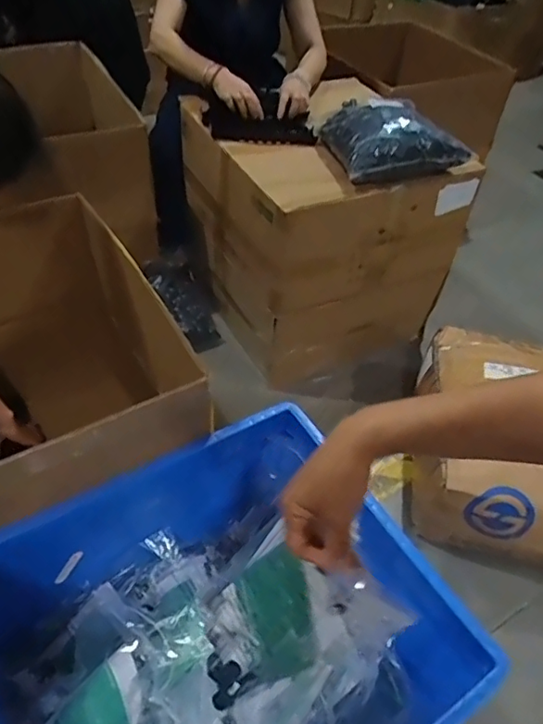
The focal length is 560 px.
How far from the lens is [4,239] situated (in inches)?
41.21

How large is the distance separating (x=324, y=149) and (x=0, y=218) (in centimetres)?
69.9

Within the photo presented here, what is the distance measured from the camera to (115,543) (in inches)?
37.29

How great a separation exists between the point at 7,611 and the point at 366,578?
697mm

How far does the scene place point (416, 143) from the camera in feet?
3.600

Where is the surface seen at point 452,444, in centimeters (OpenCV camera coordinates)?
(13.9, 6.4, 43.0)

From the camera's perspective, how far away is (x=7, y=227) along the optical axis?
1.036 m

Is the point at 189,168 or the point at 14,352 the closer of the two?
the point at 14,352

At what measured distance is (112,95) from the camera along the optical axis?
1.704 m

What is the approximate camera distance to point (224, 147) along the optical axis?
4.076 ft

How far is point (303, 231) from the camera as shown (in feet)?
3.670

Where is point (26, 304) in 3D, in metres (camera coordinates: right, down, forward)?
(-0.504, -0.119, 1.149)

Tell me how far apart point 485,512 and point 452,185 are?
678 mm

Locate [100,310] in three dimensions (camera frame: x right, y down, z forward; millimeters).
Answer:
(-366, -110, 1195)

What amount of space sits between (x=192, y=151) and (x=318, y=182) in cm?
40.8

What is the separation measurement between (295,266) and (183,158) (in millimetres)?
500

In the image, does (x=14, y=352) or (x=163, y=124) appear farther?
(x=163, y=124)

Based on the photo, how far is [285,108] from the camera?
1.331m

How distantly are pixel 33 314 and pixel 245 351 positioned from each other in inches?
22.79

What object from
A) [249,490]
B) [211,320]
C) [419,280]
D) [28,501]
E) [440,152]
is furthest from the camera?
[211,320]

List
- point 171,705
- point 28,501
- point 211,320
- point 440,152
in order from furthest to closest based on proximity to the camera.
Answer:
point 211,320, point 440,152, point 28,501, point 171,705

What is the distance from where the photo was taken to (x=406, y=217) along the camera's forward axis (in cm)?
120.7

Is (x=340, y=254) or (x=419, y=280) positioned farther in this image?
(x=419, y=280)
